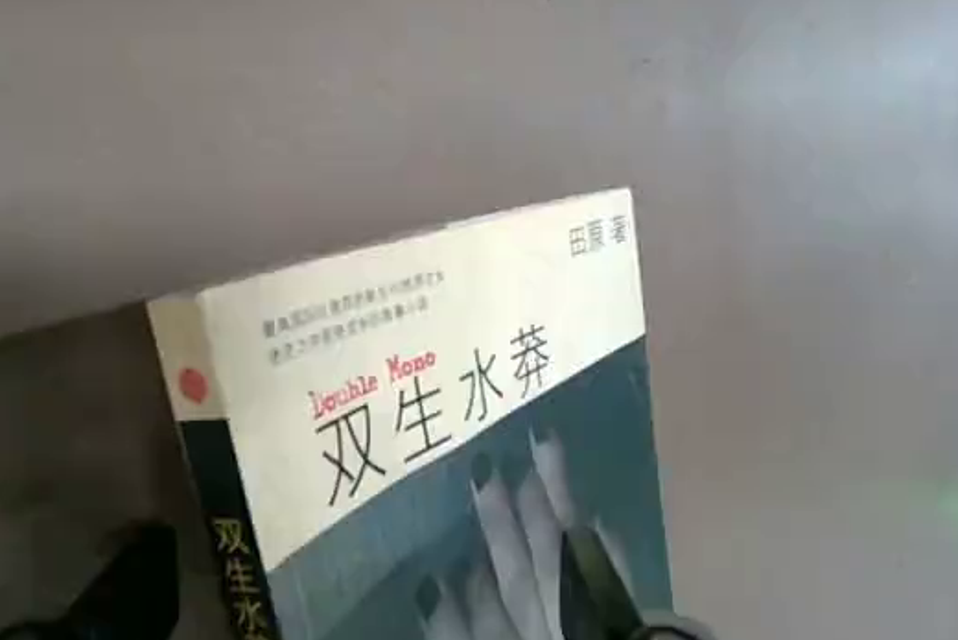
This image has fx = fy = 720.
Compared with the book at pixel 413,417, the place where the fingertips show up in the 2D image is lower.
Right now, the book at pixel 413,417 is 0.029 m from the gripper tips.
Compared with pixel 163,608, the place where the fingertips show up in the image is higher.
